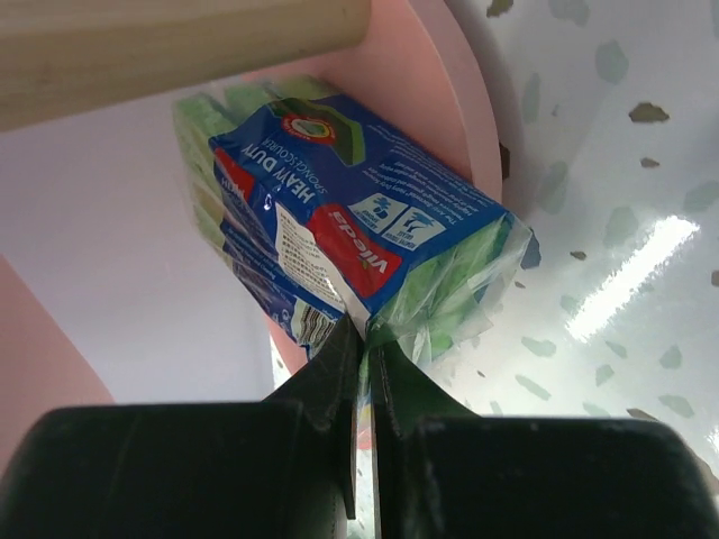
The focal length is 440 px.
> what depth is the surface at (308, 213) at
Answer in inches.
5.0 inches
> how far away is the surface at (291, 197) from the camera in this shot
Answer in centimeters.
13.2 centimeters
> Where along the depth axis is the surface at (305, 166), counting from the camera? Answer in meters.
0.141 meters
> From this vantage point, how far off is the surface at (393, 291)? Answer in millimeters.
113 millimeters
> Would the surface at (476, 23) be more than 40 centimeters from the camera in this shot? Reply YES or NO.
NO
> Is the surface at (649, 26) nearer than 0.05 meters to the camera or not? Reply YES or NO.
NO
